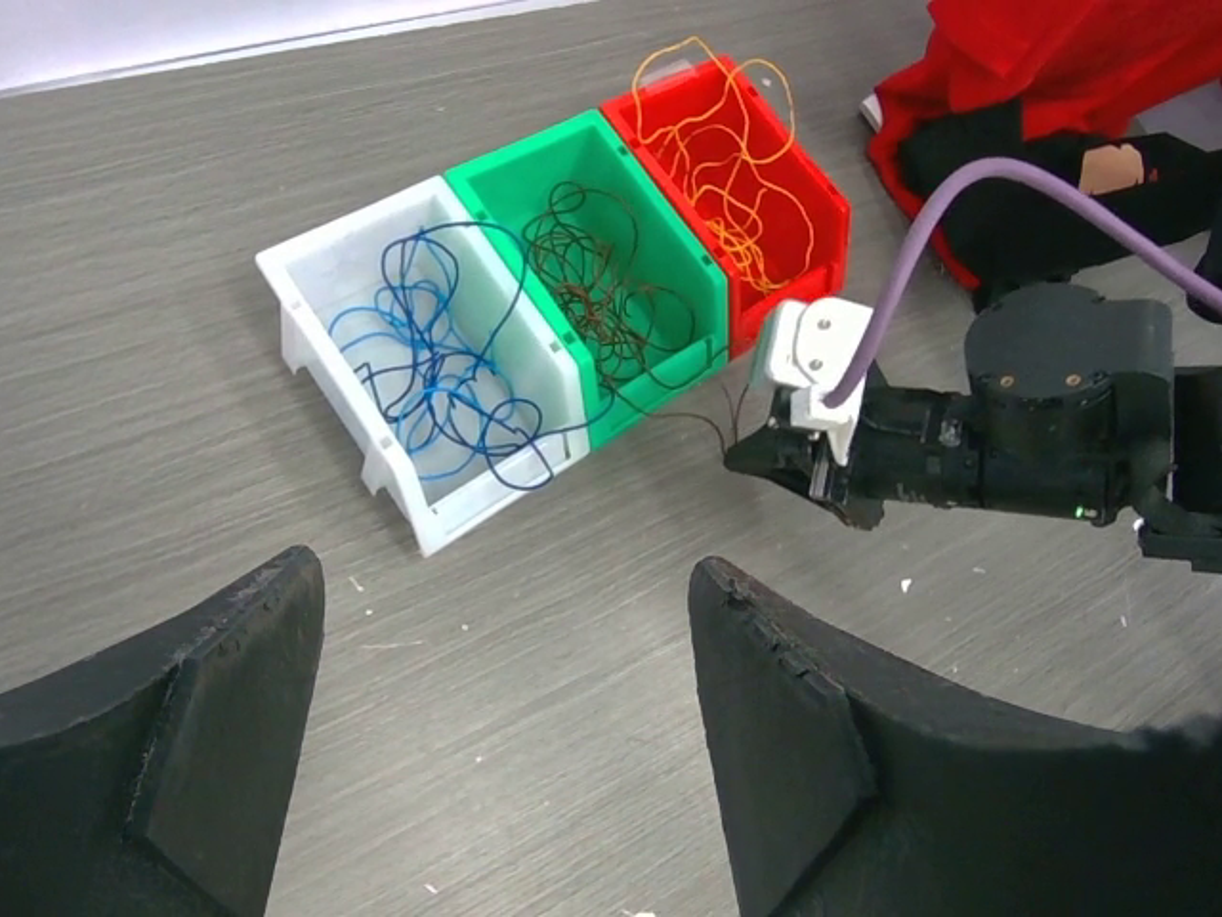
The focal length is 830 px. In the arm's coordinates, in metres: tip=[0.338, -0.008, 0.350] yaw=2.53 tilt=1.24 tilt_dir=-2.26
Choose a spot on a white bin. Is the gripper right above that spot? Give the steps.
White bin: pixel (321, 268)
Going straight down, the gripper lands at: (373, 706)
Offset right in the image ≈ -0.048 m
Offset up in the image ≈ 0.232 m
Image right, in the arm's axes = (cos(yaw), sin(yaw)) = (cos(2.53), sin(2.53)) = (-0.819, 0.574)
Image up, in the arm's axes = (-sin(yaw), cos(yaw)) = (-0.574, -0.819)
Move = offset right × image right + offset up × image up = -0.048 × (-0.819, 0.574) + 0.232 × (-0.574, -0.819) = (-0.094, -0.218) m
New position = tip + move = (0.338, -0.008) + (-0.094, -0.218) = (0.244, -0.226) m
Length of the move = √((-0.094)² + (-0.218)²) = 0.237 m
Lined up (within 0.02 m)? 0.237 ≥ 0.02, so no
